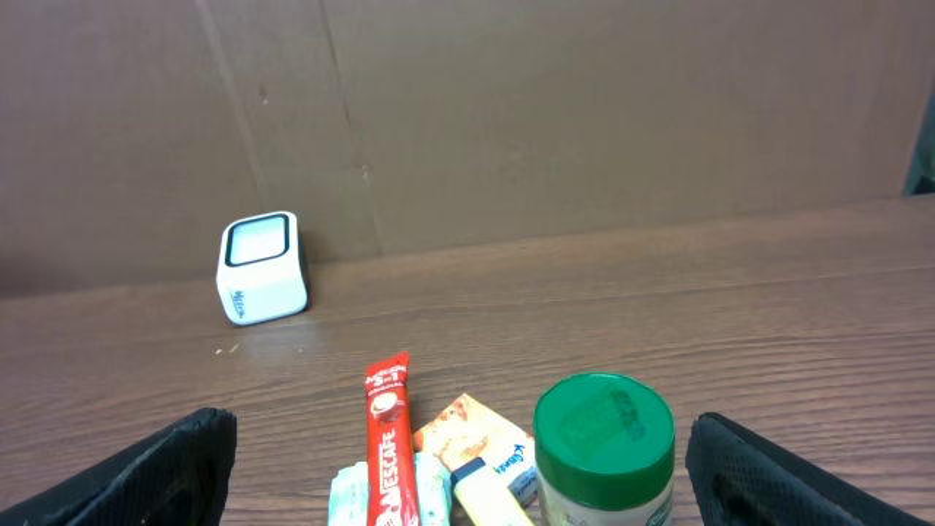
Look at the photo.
Ignoring sideways offset, the green-lidded jar @ (604, 439) is ahead of the fingertips along the gripper's pointing direction by 0.087 m.
The left/right gap between the gripper fingers and the green-lidded jar @ (604, 439) measures 0.062 m to the right.
With respect to the fingers, the red coffee stick @ (387, 439) is located on the left.
The approach depth from the fingertips to the red coffee stick @ (387, 439) is about 0.140 m.
